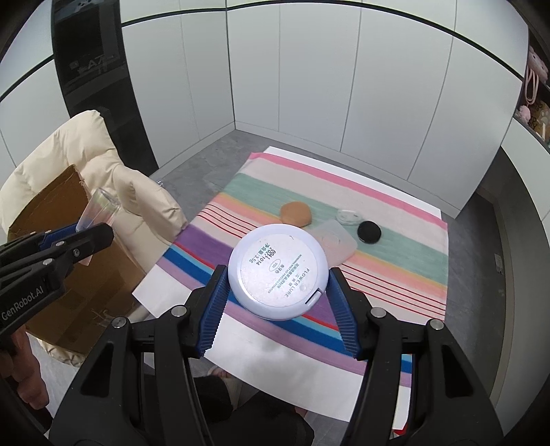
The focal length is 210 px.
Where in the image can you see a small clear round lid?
(348,217)

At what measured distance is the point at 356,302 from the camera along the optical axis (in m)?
0.08

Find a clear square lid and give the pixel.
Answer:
(335, 245)

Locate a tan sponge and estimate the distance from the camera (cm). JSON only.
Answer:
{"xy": [296, 213], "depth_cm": 43.3}

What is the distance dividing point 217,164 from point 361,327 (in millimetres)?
1388

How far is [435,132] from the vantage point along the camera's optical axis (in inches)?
32.44

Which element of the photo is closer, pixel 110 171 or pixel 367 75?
pixel 110 171

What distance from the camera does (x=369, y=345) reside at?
0.06m

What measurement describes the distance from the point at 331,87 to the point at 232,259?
4.023 feet

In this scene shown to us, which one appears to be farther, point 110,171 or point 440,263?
point 110,171

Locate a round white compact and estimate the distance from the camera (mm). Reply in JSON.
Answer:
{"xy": [277, 271], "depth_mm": 111}

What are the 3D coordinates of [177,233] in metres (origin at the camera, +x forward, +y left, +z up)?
(0.417, 0.210, -0.037)

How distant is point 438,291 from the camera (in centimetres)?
31.8

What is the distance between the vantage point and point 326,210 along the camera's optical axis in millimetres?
457

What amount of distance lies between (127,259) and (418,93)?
1.28 m

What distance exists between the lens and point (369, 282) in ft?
1.14

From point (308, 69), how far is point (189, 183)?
3.257 ft

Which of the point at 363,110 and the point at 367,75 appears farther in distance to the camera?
the point at 363,110

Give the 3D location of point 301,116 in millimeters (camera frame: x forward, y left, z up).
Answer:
(1268, -171, 646)

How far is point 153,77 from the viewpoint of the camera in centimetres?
84.2

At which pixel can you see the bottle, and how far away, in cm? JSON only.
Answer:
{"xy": [98, 209], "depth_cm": 11.9}

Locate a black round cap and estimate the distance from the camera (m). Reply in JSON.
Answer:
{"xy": [369, 232], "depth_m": 0.408}

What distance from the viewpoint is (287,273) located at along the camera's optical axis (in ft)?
0.36
